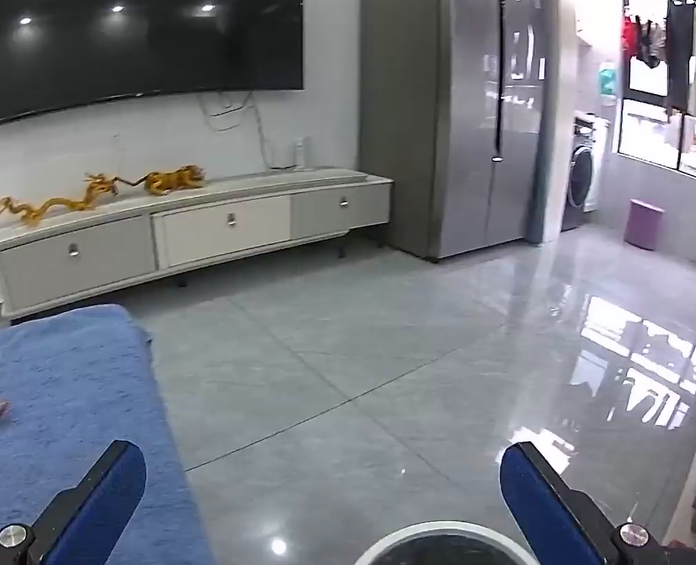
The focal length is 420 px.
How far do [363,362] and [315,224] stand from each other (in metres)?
0.79

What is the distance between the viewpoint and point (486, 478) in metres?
0.81

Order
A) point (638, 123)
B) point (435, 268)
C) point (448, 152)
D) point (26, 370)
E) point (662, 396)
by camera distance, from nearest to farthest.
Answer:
point (26, 370), point (662, 396), point (448, 152), point (435, 268), point (638, 123)

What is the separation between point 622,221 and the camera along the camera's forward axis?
311.4cm

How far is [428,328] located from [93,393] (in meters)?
1.19

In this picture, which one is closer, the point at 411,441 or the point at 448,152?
the point at 411,441

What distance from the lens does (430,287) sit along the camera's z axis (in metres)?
1.76

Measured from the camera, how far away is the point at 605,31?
8.546ft

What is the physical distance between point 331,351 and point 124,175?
1.10 meters

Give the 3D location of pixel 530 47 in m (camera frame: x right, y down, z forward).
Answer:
(0.991, -1.289, 1.870)

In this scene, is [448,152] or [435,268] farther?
[435,268]

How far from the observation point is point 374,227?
7.477ft

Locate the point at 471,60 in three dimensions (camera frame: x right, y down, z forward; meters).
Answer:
(0.560, -1.007, 1.653)

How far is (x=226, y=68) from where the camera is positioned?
1.57 meters

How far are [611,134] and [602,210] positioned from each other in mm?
670

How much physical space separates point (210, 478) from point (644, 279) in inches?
90.56

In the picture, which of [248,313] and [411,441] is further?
[248,313]

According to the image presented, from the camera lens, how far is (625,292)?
5.768ft

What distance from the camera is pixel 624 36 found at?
2516 millimetres

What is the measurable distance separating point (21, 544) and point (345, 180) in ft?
6.40

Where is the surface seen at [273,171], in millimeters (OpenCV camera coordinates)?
(-343, -526, 1929)

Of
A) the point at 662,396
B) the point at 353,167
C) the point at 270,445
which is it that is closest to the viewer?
the point at 270,445

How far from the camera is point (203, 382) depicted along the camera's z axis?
1145 mm
